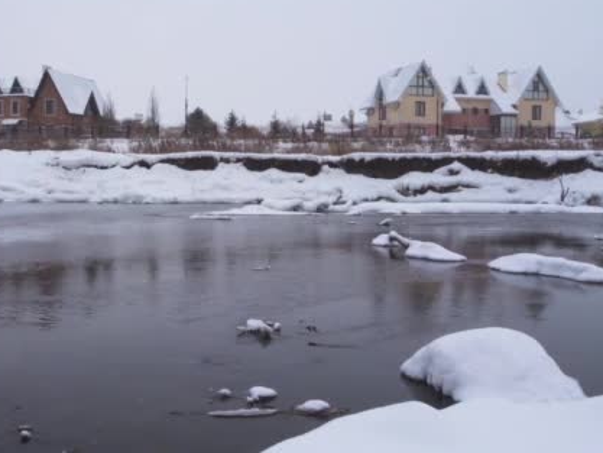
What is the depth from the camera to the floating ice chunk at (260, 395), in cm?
542.6
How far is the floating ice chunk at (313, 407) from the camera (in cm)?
515.6
